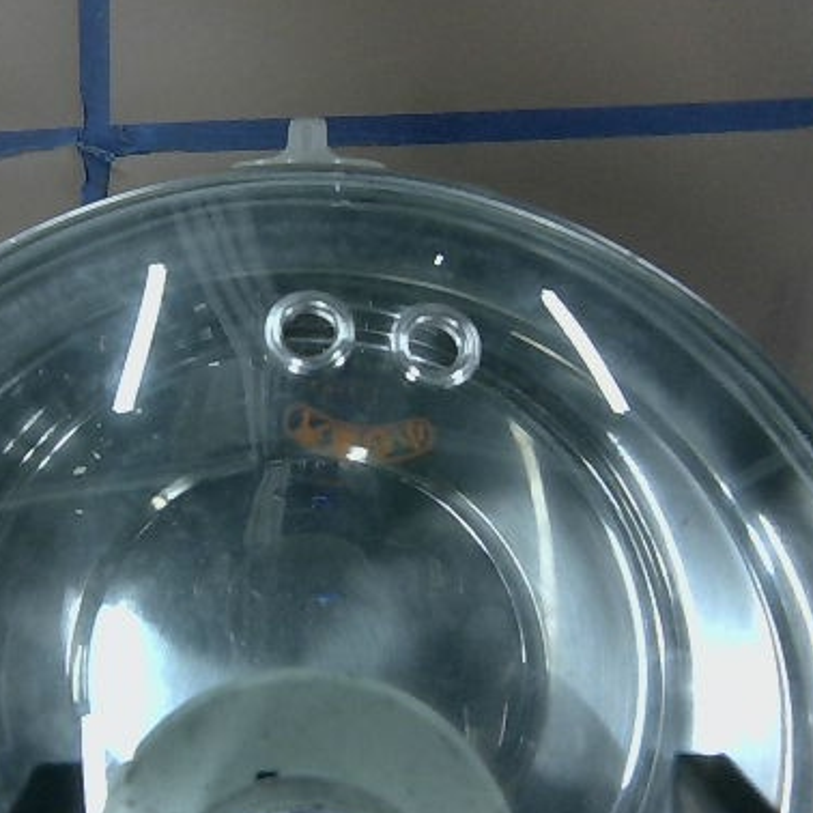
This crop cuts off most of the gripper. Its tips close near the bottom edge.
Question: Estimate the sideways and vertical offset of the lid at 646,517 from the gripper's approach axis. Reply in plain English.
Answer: In the end effector's frame, pointing the fingers straight at the lid at 646,517 calls for a shift of 7.2 cm to the right and 2.5 cm up.

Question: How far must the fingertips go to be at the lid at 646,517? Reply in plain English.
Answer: The Euclidean distance from the gripper fingertips to the lid at 646,517 is 11.6 cm.

